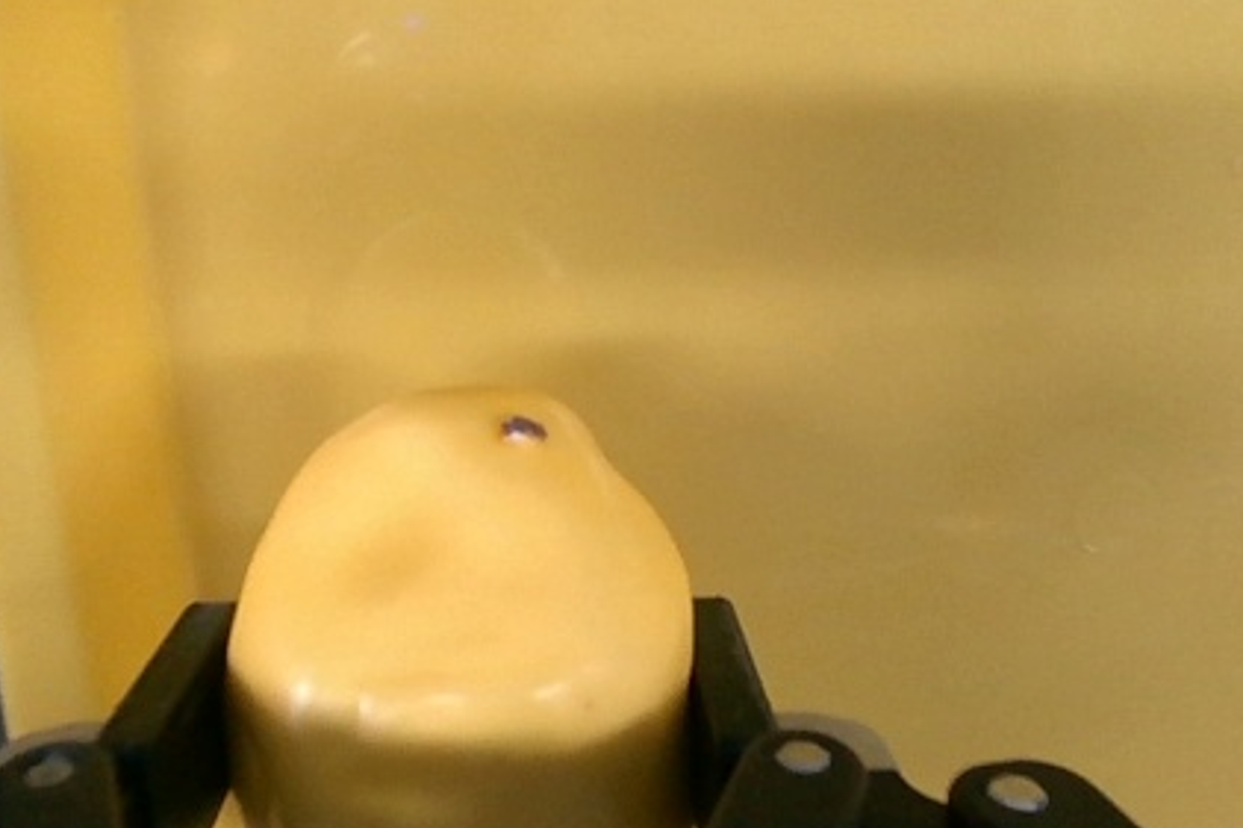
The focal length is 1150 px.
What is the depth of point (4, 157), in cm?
15.9
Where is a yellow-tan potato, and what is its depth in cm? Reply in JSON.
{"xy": [460, 629], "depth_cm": 12.4}
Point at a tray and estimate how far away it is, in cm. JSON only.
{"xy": [967, 204], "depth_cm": 19.3}
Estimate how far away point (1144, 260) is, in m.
0.198
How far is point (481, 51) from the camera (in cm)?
18.0
